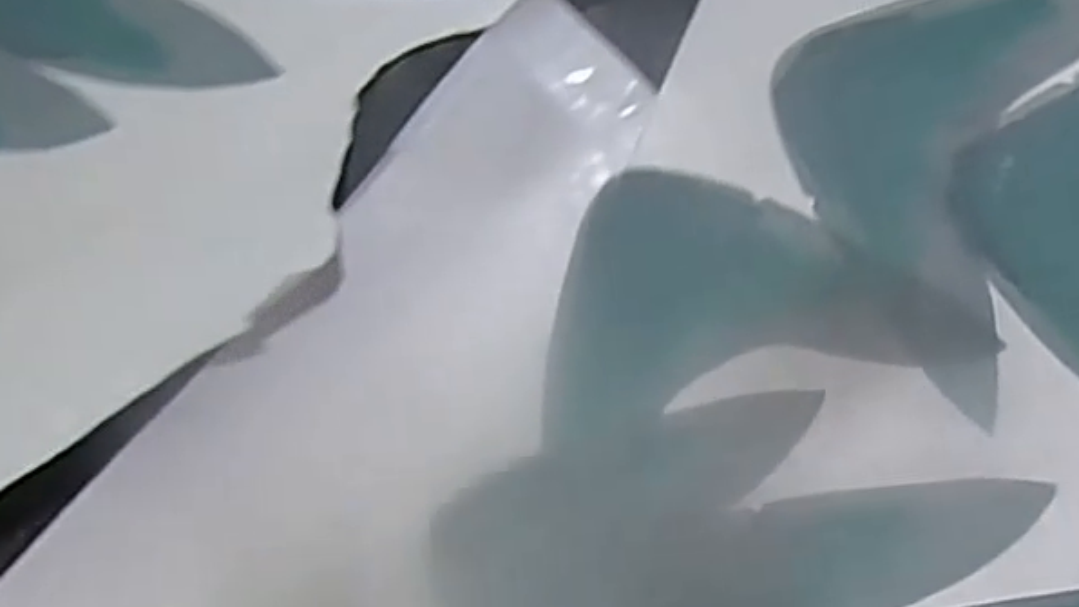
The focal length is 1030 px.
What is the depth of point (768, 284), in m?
0.39
